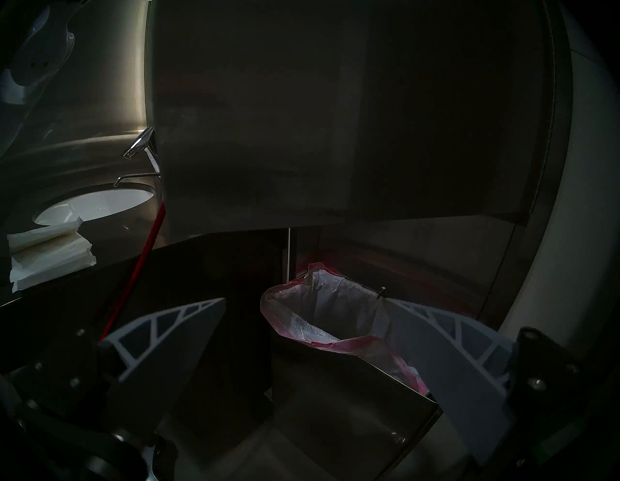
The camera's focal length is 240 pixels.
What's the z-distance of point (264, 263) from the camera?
about 0.549 m
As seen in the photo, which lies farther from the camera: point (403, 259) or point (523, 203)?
point (403, 259)
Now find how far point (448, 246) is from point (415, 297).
about 0.135 m
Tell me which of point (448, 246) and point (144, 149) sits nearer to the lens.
point (448, 246)
